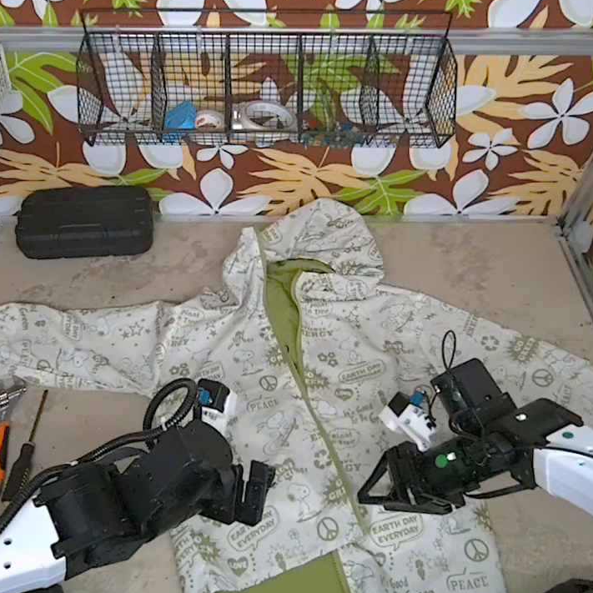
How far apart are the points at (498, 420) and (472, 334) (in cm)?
44.8
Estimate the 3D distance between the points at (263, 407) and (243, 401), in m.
0.037
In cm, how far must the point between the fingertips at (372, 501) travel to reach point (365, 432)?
15.0
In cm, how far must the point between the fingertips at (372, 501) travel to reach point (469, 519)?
16.4
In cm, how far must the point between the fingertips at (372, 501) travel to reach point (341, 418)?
17.5
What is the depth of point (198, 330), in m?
1.030
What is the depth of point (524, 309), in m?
1.111
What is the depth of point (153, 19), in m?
0.937
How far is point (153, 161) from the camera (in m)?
1.167
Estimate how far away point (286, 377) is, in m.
0.991
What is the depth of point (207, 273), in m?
1.145
